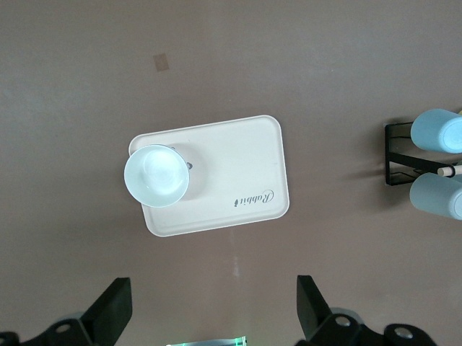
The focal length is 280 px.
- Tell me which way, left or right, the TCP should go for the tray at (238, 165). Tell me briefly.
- From what I can see, right.
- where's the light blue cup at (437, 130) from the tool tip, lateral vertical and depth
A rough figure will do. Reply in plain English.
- 13 inches to the right, 4 inches up and 11 inches forward in the hand's frame.
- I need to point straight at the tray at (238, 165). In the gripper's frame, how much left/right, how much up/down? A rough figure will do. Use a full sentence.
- It's 1 inch to the right and 2 inches up in the gripper's frame.
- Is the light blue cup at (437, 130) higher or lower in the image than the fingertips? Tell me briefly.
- In the image, the light blue cup at (437, 130) appears higher than the fingertips.
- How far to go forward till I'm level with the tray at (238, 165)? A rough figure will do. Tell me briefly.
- Roughly 17 inches ahead of the tips.
